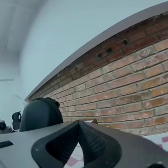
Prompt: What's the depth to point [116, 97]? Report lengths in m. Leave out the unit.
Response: 0.471

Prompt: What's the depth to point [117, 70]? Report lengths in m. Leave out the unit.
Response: 0.460

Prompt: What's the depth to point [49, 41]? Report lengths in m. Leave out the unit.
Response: 0.672

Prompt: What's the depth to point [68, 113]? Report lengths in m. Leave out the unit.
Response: 0.772

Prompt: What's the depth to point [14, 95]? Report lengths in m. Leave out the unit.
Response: 1.649

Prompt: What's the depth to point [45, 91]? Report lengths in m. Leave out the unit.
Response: 1.070

